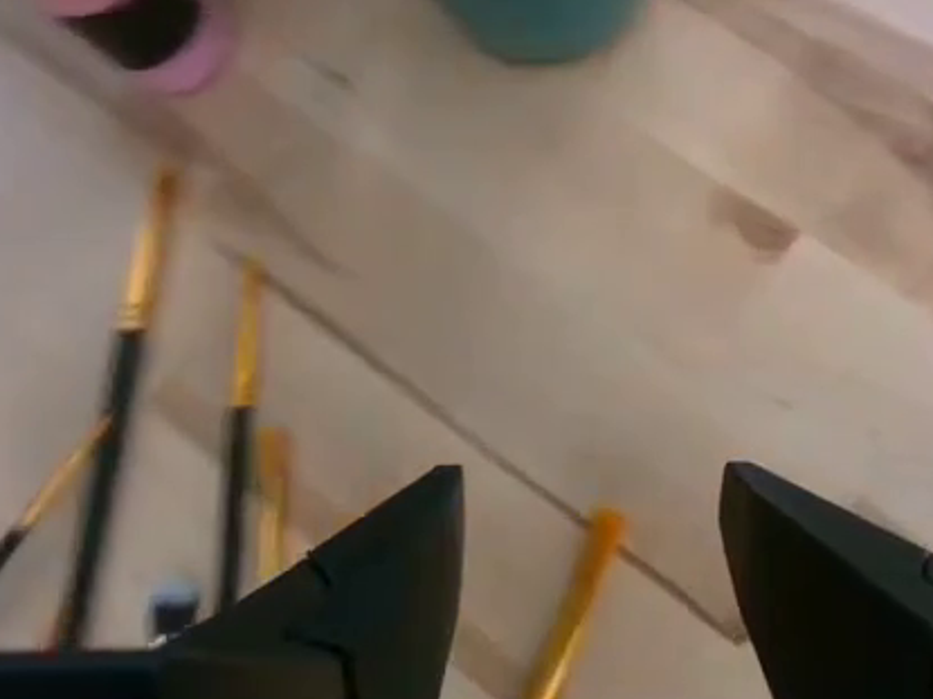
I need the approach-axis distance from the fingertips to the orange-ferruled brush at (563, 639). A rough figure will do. Roughly 0.04 metres
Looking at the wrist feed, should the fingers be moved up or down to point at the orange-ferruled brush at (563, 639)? Down
